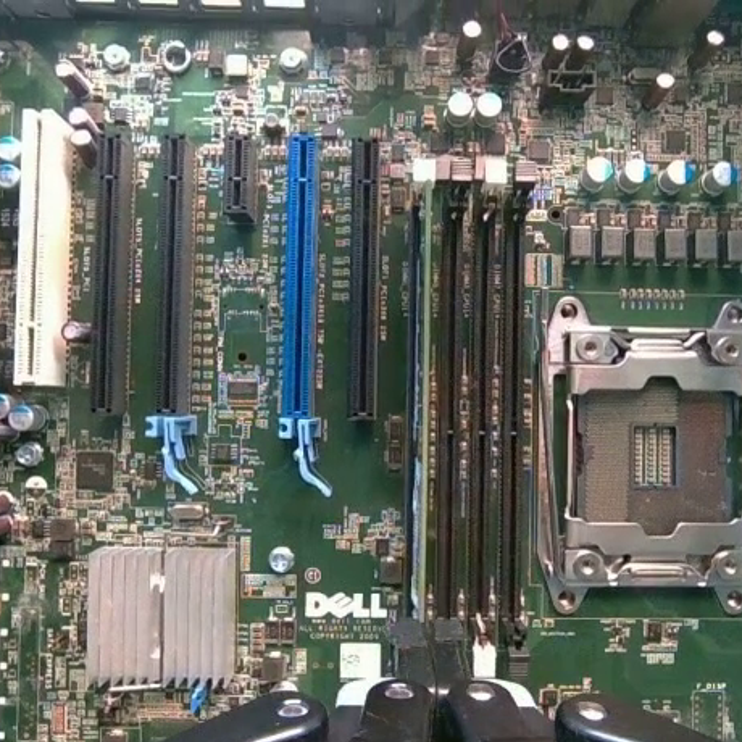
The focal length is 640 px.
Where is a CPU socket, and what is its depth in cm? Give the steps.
Location: (658, 487)
Opposite edges: (657, 585), (659, 329)
Size in the image = √((659 − 657)² + (585 − 329)²) = 256 px
Physical size ≈ 8.3 cm
Depth = focal length × physical size / size in the image = 640 × 8.3 / 256 = 20.8 cm
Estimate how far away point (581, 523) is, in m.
0.204
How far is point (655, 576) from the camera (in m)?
0.204
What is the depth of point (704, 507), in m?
0.207
